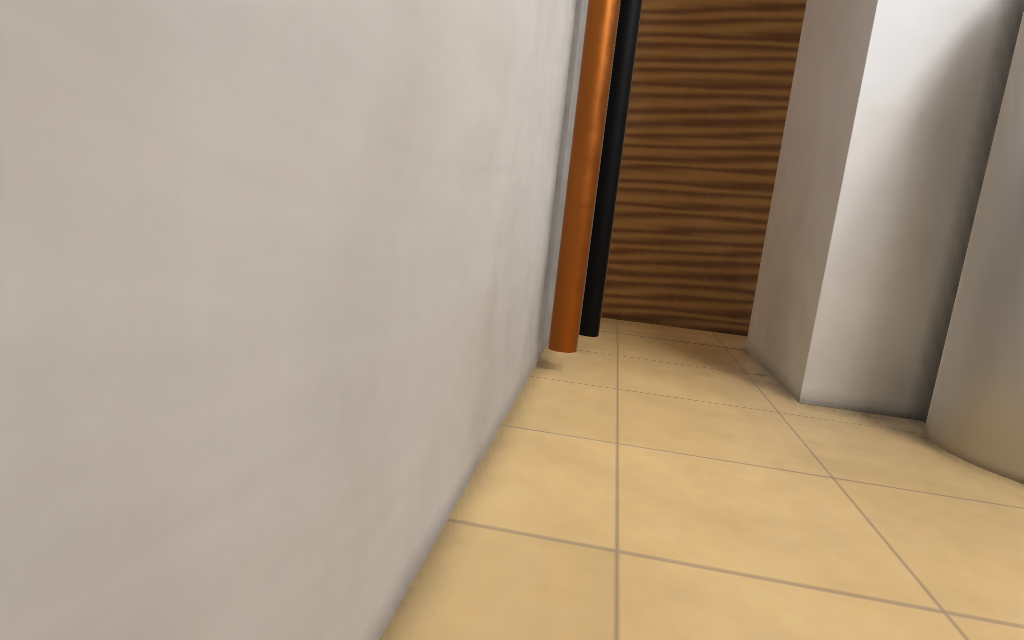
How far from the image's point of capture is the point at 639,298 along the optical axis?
225.7 centimetres

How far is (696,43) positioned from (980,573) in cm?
185.3

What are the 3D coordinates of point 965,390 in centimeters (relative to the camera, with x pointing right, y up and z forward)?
(84.2, -13.1, 112.5)

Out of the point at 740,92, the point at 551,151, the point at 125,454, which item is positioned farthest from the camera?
the point at 740,92

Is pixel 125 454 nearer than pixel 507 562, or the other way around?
pixel 125 454

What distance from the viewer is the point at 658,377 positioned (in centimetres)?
148.8

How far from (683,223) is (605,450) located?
1.407 meters

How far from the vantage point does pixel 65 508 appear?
0.598 ft

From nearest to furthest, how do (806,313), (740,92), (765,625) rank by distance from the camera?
(765,625) → (806,313) → (740,92)

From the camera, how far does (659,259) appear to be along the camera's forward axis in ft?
7.289

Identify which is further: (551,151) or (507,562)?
(551,151)

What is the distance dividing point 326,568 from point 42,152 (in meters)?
0.299

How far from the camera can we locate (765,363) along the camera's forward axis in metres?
1.705

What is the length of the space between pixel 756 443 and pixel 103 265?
1095mm

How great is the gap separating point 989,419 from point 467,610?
1030 millimetres

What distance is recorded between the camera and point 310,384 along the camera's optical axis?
1.075 ft

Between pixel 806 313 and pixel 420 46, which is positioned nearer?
pixel 420 46

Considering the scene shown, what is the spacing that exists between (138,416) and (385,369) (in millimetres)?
236

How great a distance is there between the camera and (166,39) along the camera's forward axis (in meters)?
0.197

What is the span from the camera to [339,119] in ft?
1.053

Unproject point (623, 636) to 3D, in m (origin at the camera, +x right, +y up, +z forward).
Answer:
(0.101, -0.287, 0.549)

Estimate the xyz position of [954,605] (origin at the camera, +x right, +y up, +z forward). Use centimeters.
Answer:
(47.6, -30.7, 65.1)

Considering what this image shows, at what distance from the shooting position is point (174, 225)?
0.212 meters
